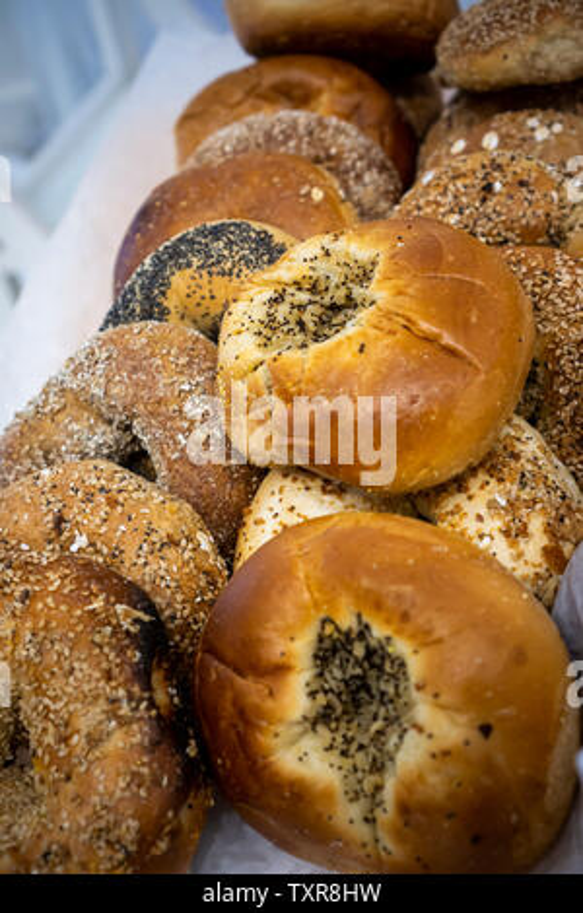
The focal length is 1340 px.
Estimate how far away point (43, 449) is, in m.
0.467
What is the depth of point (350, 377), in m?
0.388
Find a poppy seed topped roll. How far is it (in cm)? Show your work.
Location: (197, 274)
Endpoints: (103, 325), (282, 232)
Size in the image = sqrt((282 - 103)**2 + (325 - 232)**2) = 202 px
Actual size ~ 7.5 cm
Depth = focal length * actual size / size in the image = 1340 * 7.5 / 202 = 49.8 cm
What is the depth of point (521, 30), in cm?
53.0
